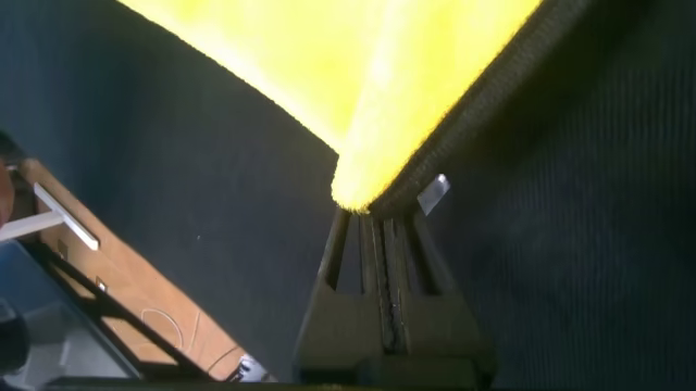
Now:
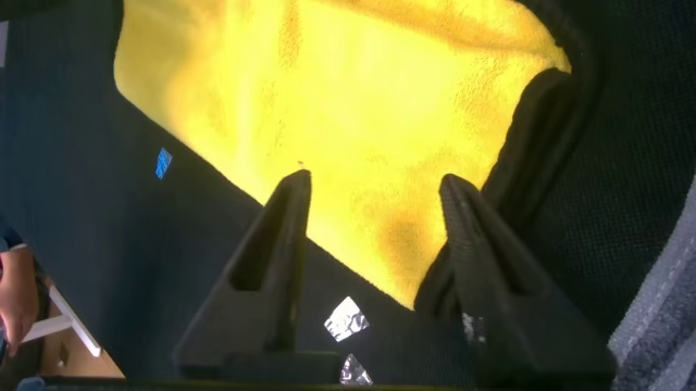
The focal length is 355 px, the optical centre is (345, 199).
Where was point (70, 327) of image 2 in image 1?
[62, 223]
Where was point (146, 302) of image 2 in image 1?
[120, 134]
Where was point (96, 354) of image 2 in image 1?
[94, 247]
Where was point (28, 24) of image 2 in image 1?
out of view
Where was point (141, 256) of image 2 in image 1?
[105, 71]
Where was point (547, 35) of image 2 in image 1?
out of view
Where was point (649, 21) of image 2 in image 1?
out of view
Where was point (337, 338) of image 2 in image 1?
hidden
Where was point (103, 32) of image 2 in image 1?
out of view
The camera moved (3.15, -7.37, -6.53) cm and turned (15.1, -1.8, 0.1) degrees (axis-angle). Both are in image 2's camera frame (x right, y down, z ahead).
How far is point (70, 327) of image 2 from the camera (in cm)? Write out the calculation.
Match in image 1: (62, 223)
Lens distortion: small
Corrected for the turn = (62, 223) rotated by (-15.1, 1.8, -0.1) degrees = (65, 320)
Shift in y = 320 − 327 = -7 px, too small to triangulate
Estimated depth ≈ 189.5 cm
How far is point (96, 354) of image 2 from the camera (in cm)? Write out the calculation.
Match in image 1: (94, 247)
Lens distortion: small
Corrected for the turn = (94, 247) rotated by (-15.1, 1.8, -0.1) degrees = (93, 346)
Shift in y = 346 − 354 = -8 px, too small to triangulate
Estimated depth ≈ 179.7 cm
